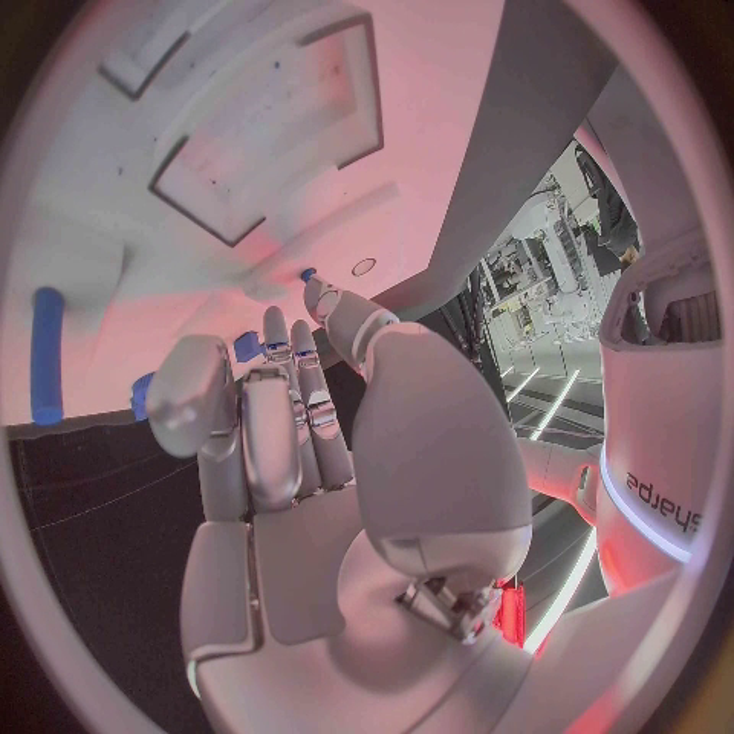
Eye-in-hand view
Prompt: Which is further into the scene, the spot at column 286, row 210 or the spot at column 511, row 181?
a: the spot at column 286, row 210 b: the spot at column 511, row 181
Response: b

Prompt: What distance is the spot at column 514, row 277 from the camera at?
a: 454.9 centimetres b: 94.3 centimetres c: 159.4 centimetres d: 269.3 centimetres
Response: d

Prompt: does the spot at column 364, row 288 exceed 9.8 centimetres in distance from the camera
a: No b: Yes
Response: b

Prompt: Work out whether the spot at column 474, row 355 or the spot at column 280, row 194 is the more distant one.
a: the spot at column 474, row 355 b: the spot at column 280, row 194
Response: a

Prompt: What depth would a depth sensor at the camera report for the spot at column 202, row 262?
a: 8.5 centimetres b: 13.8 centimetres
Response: a

